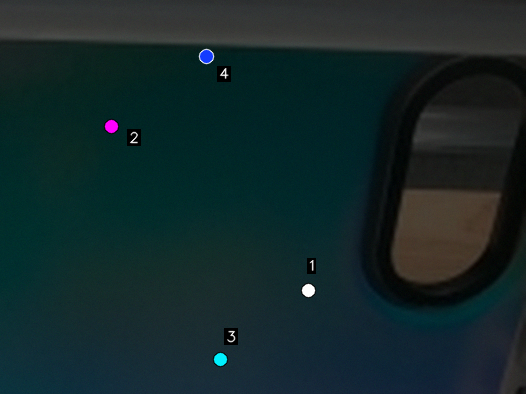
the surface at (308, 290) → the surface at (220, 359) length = 1.3 centimetres
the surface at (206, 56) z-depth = 7.6 centimetres
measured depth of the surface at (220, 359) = 8.9 centimetres
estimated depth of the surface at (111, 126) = 7.7 centimetres
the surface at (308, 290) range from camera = 8.7 centimetres
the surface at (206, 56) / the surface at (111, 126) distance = 1.1 centimetres
